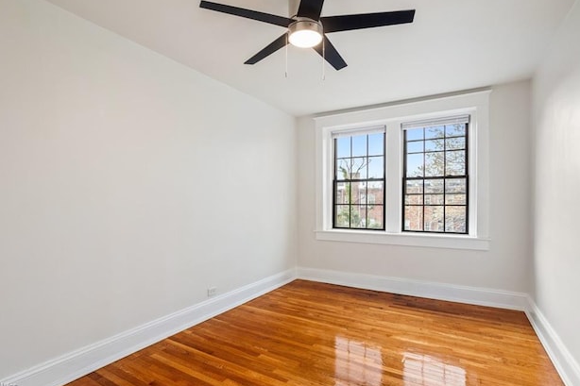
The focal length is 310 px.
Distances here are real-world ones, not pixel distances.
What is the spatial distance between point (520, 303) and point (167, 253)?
397 centimetres

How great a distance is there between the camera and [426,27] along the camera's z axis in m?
2.43

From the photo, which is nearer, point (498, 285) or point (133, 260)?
point (133, 260)

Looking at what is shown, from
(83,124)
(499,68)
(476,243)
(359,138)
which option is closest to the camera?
(83,124)

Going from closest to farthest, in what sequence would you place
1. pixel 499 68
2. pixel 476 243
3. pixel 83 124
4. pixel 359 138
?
1. pixel 83 124
2. pixel 499 68
3. pixel 476 243
4. pixel 359 138

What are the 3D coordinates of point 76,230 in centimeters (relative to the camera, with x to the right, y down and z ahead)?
(-159, 28, 231)

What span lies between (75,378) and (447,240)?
4.07 metres

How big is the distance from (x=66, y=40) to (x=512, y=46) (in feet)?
12.0

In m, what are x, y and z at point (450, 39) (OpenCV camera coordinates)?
(1.35, -1.30, 2.61)

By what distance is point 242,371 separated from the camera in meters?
2.35

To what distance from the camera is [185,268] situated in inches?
125

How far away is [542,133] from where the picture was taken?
3.02 metres

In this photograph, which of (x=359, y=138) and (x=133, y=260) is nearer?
(x=133, y=260)

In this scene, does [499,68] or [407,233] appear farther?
[407,233]

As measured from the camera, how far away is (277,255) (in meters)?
4.66

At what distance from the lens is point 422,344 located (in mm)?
2794

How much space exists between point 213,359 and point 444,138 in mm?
3859

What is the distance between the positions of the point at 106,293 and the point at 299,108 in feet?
11.2

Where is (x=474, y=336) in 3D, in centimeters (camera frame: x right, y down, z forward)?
(174, 135, 295)

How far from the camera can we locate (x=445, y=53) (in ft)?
9.39

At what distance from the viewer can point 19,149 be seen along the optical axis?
2010 mm

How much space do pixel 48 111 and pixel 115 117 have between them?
0.48m

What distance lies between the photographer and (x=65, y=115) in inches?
88.2
